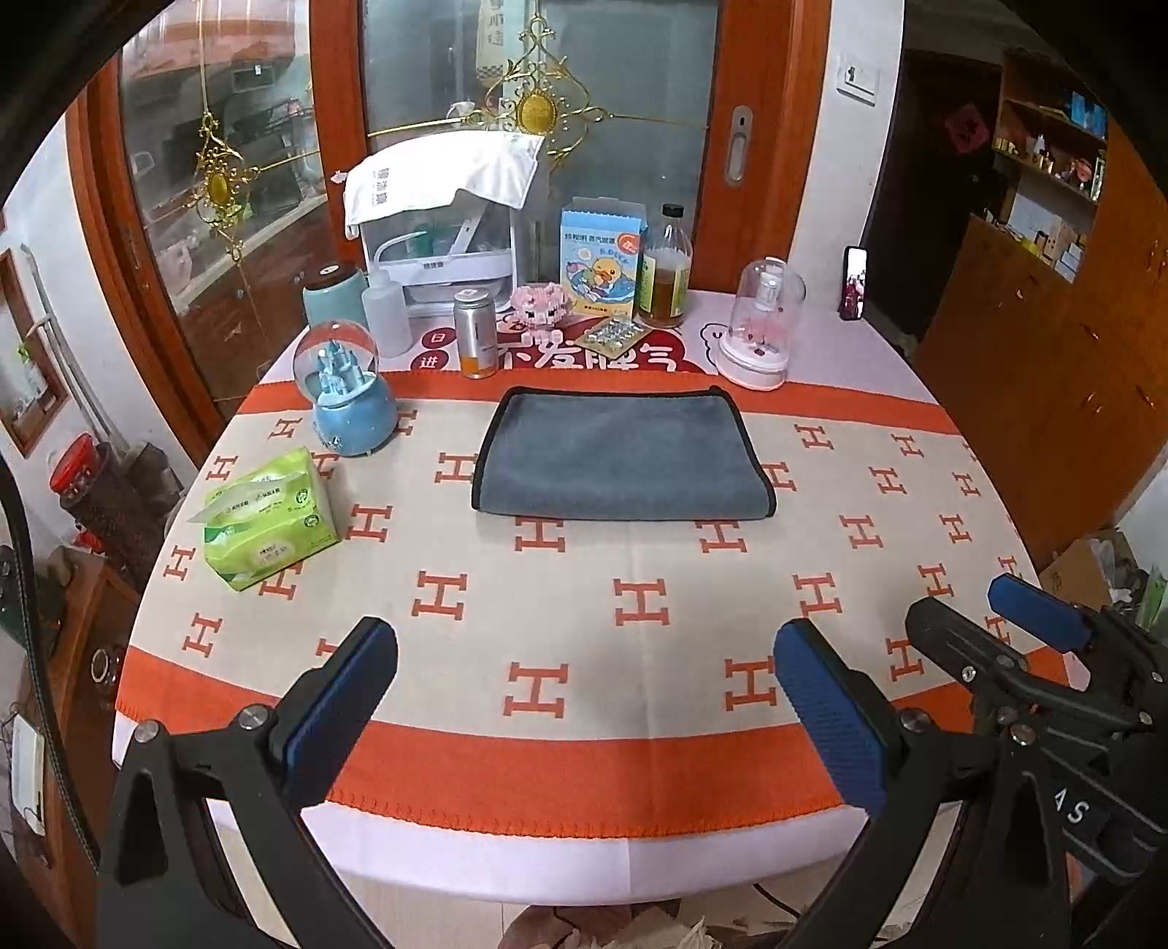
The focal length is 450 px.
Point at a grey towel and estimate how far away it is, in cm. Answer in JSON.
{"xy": [621, 460], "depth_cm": 45.9}
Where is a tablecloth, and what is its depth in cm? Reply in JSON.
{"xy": [643, 606], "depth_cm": 36.9}
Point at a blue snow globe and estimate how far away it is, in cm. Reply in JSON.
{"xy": [350, 395], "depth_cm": 42.5}
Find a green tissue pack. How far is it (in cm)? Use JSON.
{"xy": [266, 512], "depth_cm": 34.1}
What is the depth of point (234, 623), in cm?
32.8
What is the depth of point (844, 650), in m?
0.340
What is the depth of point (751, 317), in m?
0.520
